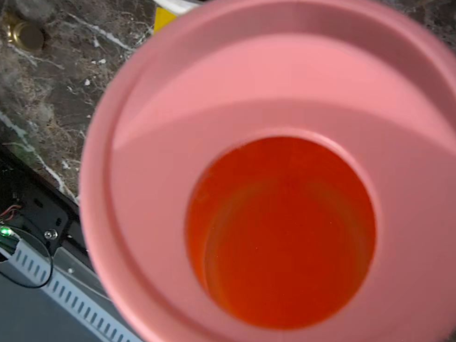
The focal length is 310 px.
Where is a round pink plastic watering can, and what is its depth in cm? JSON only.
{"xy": [291, 59], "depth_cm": 6.6}
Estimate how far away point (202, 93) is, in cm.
6.7
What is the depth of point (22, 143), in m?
0.41
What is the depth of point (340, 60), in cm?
6.6
